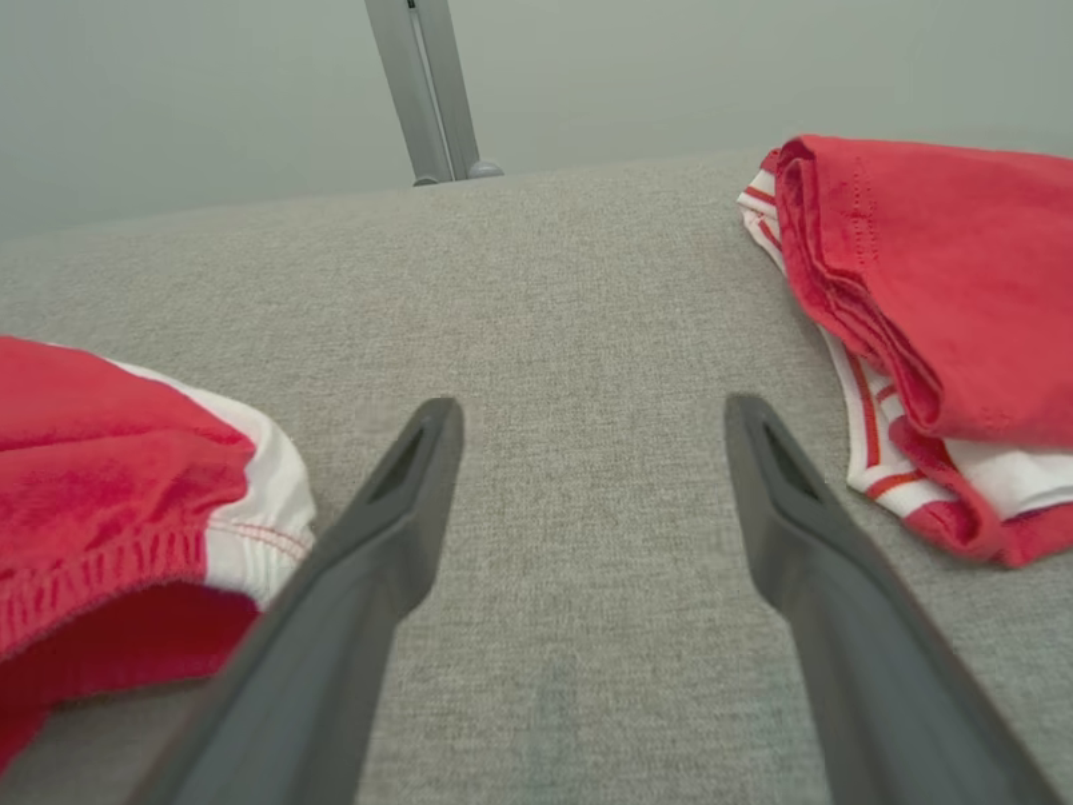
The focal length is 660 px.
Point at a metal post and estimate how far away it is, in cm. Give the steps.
Pixel: (410, 32)
Edge pixels: (376, 41), (452, 21)
Size in pixels = √((452 - 376)² + (41 - 21)²) = 79 px
Real size ≈ 7.5 cm
Depth = focal length · real size / size in pixels = 660 · 7.5 / 79 = 62.7 cm
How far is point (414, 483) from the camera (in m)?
0.089
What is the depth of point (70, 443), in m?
0.154
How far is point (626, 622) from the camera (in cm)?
15.7
